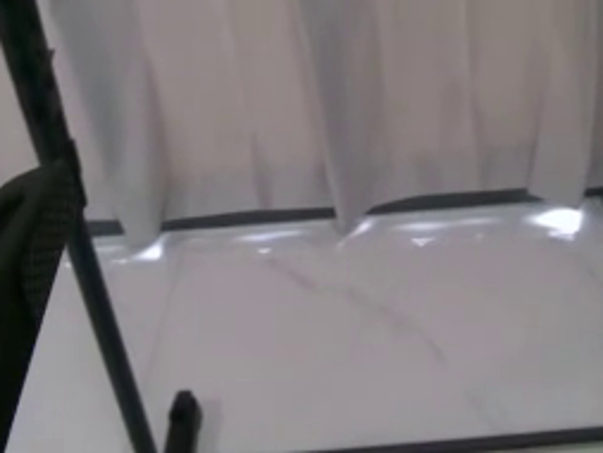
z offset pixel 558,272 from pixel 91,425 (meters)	0.17
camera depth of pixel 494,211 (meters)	1.41
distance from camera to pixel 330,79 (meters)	1.25
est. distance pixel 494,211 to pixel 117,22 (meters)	0.74
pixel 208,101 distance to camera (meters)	1.33
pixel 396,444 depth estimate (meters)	1.00
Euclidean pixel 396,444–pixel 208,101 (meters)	0.66
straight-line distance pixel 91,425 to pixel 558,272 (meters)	0.76
